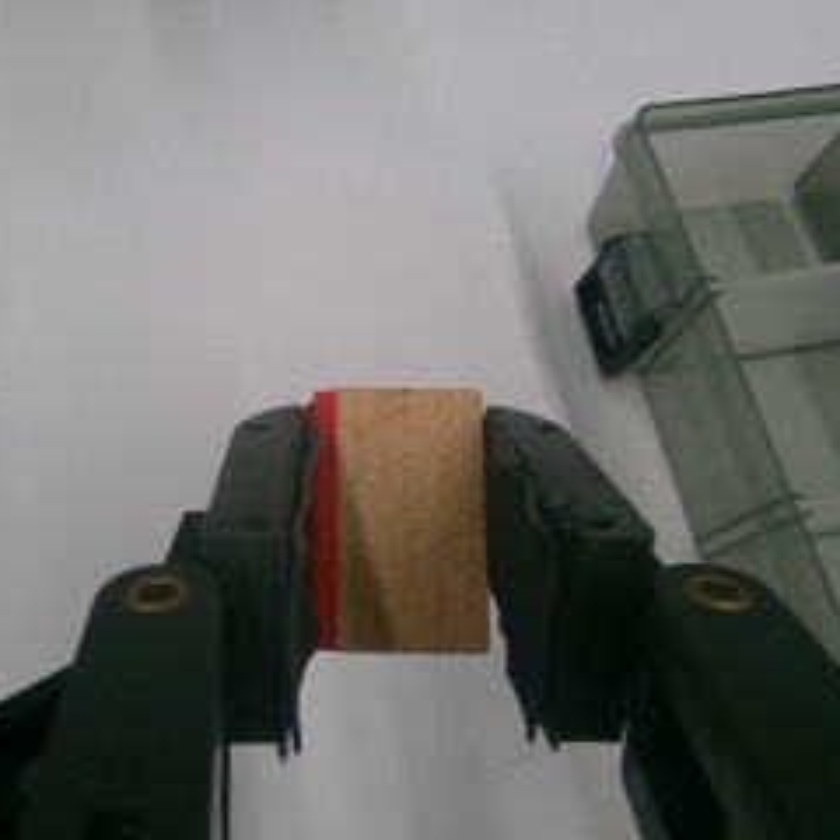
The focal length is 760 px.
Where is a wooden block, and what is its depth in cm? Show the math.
Position in the image: (397, 498)
Opposite edges: (400, 390), (400, 649)
Size in the image = 649 - 390 = 259 px
Actual size: about 3.1 cm
Distance = focal length * actual size / size in the image = 760 * 3.1 / 259 = 9.1 cm
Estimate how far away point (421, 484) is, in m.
0.087
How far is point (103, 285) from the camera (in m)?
0.203
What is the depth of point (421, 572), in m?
0.089
